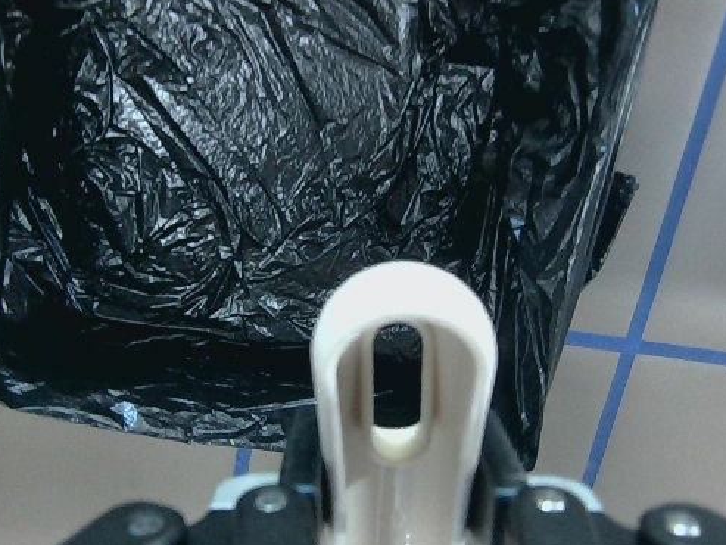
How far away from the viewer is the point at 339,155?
0.409m

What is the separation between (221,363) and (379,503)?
27.3cm

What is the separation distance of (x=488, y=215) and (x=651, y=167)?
12.3 cm

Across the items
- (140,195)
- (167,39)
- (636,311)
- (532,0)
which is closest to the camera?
(532,0)

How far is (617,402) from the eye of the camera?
0.481m

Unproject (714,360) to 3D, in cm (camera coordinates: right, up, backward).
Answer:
(24.3, -6.1, -47.7)

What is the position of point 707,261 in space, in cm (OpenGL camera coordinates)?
(22.7, 0.7, -45.8)

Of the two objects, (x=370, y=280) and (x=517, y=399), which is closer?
(x=370, y=280)

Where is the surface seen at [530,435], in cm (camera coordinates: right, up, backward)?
(8.8, -8.6, -36.0)

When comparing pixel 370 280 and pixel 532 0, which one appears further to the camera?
pixel 532 0

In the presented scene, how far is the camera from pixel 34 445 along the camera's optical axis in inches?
18.69

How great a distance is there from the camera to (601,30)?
12.96 inches

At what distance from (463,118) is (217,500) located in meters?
0.323

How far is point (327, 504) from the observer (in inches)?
5.14

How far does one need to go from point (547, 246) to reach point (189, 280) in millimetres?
216

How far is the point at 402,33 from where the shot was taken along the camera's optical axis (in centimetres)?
39.1

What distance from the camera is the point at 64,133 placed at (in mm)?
404

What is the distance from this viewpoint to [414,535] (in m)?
0.156

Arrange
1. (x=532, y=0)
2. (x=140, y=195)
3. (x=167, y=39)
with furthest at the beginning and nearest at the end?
(x=140, y=195) → (x=167, y=39) → (x=532, y=0)

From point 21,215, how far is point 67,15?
118mm

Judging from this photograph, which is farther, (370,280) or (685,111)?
(685,111)

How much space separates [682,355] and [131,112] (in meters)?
0.395

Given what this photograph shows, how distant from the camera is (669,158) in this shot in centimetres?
43.8
